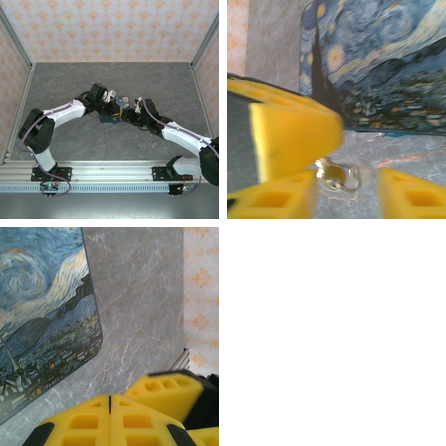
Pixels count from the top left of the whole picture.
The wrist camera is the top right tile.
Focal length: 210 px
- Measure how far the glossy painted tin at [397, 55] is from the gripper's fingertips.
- 3.1 in.
